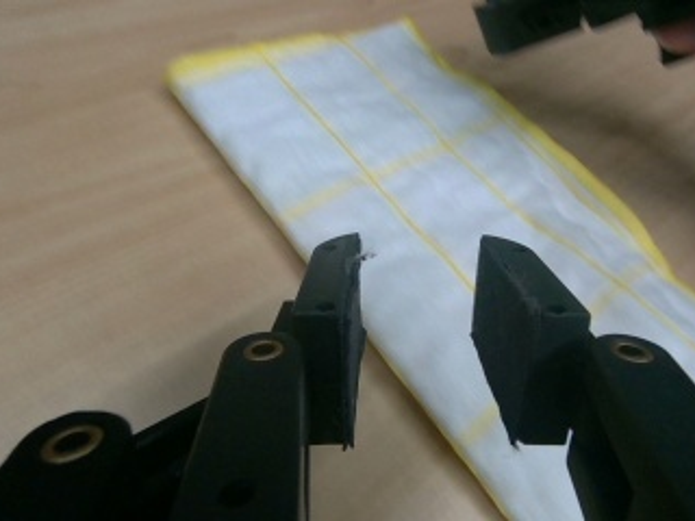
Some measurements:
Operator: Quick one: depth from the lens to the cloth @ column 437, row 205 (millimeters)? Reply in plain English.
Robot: It's 198 mm away.
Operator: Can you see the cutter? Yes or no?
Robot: No
